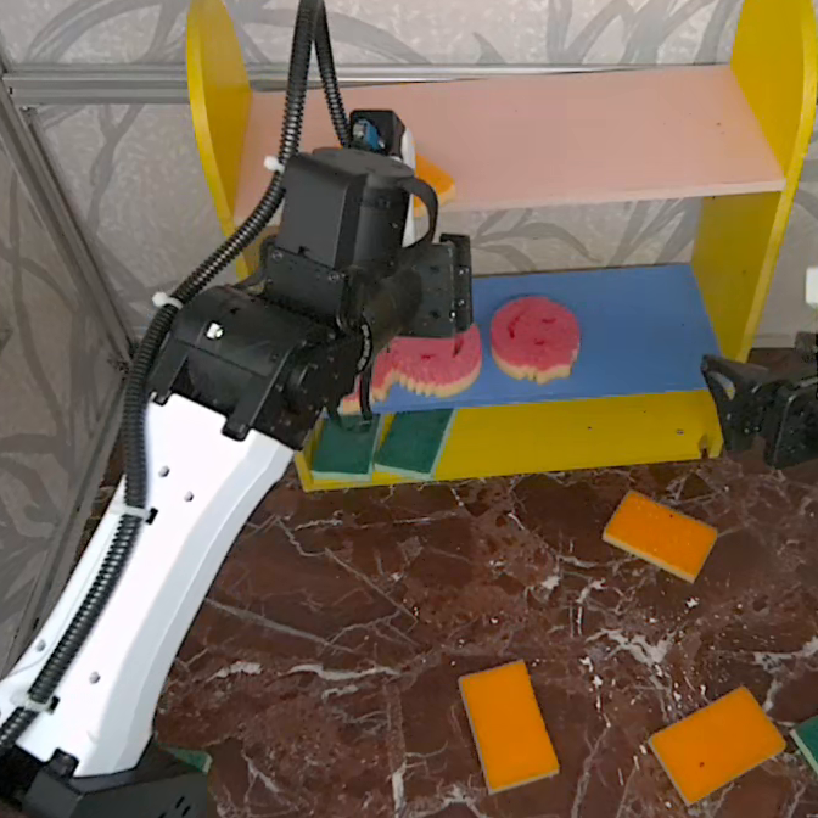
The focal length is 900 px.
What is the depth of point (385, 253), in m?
0.50
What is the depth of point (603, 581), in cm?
100.6
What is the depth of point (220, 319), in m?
0.45
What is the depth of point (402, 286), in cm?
57.2
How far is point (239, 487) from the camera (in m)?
0.45
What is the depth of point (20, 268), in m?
1.04
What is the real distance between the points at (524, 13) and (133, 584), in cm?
74.2
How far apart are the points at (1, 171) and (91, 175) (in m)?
0.10
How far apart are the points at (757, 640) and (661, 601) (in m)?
0.11
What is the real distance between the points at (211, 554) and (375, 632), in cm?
53.4
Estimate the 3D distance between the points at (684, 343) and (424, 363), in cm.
31.0
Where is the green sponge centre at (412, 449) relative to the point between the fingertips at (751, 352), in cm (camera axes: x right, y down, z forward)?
-31.0, 8.8, 39.2
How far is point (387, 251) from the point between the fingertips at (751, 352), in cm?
33.1
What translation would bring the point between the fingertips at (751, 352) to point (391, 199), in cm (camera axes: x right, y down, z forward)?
-25.3, -6.6, -21.9
